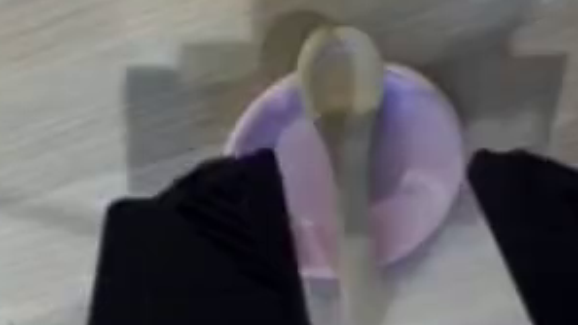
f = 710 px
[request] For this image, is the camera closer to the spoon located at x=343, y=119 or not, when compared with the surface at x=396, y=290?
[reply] yep
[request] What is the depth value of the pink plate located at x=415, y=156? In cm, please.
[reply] roughly 23.7 cm
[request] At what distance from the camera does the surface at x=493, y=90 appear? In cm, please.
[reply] roughly 23.9 cm
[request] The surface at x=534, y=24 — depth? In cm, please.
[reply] roughly 23.0 cm
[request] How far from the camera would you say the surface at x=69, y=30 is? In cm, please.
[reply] roughly 20.1 cm
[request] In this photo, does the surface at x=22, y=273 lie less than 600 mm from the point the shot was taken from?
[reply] yep
